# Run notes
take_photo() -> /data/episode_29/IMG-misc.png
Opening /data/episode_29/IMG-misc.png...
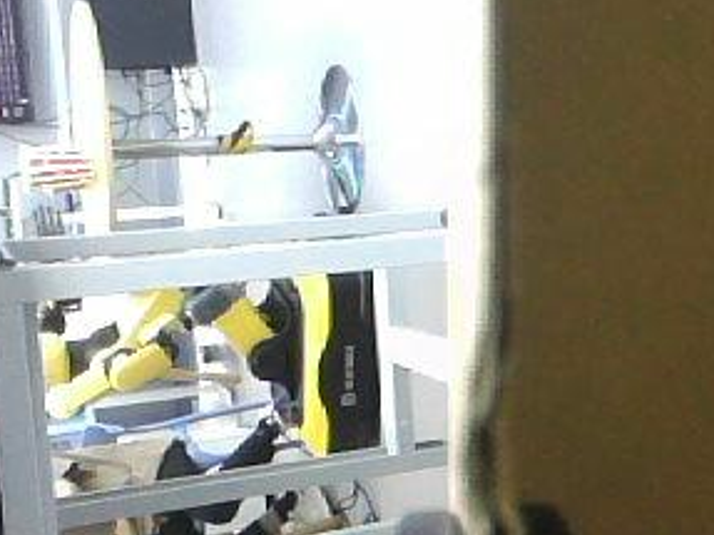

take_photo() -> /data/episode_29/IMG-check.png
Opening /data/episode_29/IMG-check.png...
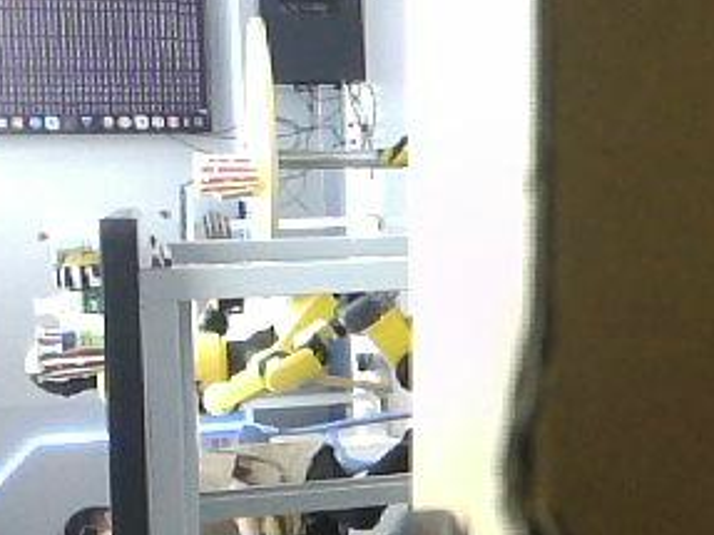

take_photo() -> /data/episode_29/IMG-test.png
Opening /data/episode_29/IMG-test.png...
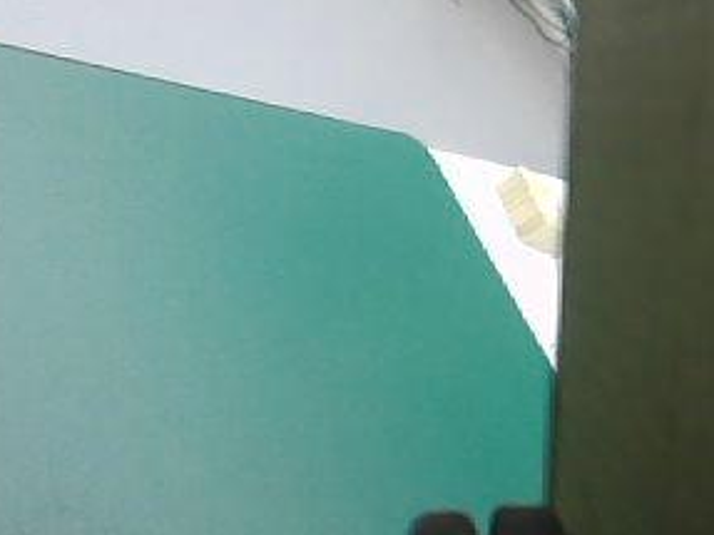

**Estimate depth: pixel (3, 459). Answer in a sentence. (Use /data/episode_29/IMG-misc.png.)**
The distance between the lens and pixel (3, 459) is 6.0 feet.

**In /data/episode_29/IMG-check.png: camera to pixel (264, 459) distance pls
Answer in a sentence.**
Relative to the camera, pixel (264, 459) sits at a depth of 14.6 feet.

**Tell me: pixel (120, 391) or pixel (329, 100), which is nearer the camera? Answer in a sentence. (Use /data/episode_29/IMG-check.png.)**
Of pixel (329, 100) and pixel (120, 391), the one nearer the lens is pixel (120, 391).

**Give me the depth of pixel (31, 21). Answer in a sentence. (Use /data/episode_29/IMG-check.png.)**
The distance from the camera to pixel (31, 21) is 18.6 feet.

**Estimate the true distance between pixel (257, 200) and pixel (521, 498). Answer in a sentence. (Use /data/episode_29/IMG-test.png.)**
As the crow flies, pixel (257, 200) to pixel (521, 498) is 0.8 feet.

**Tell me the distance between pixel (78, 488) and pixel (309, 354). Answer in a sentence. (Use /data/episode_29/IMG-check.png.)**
The straight-line distance between pixel (78, 488) and pixel (309, 354) is 8.7 feet.

